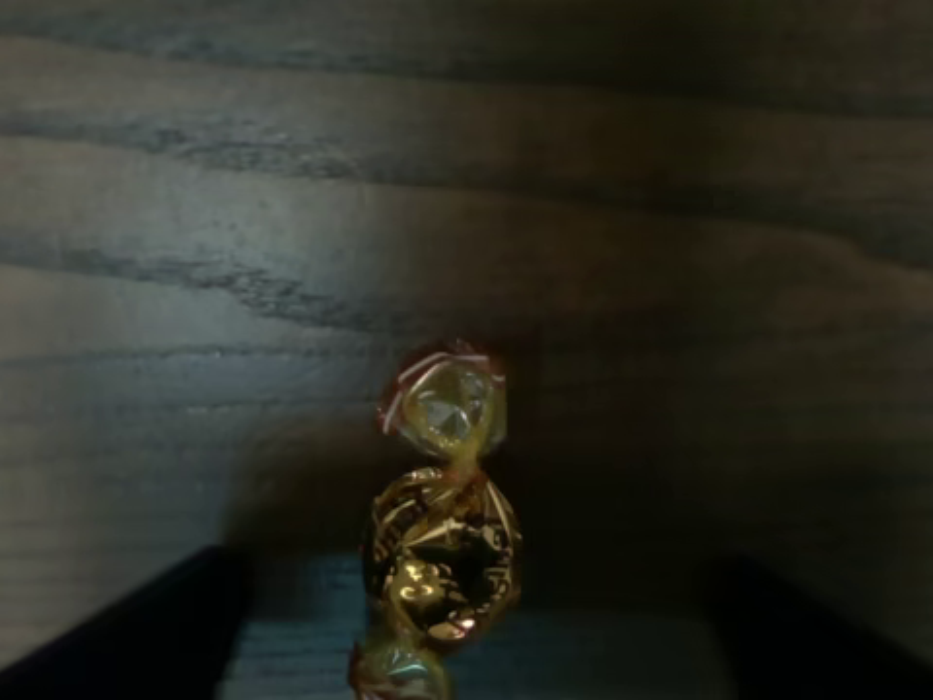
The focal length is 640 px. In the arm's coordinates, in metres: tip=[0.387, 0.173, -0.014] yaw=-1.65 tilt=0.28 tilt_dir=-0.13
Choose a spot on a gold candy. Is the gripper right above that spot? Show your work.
Gold candy: at (446, 525)
Going straight down, the gripper lands at: (488, 551)
Offset right in the image ~ -0.006 m
Offset up in the image ~ 0.013 m
Image right, in the arm's axes = (cos(yaw), sin(yaw)) = (cos(-1.65), sin(-1.65)) = (-0.079, -0.997)
Image up, in the arm's axes = (-sin(yaw), cos(yaw)) = (0.997, -0.079)
Move = offset right * image right + offset up * image up = -0.006 * (-0.079, -0.997) + 0.013 * (0.997, -0.079) = (0.013, 0.005) m
New position = tip + move = (0.387, 0.173) + (0.013, 0.005) = (0.400, 0.178) m
Distance to move = sqrt(0.013**2 + 0.005**2) = 0.014 m
Lined up (within 0.02 m)? 0.014 < 0.02, so yes
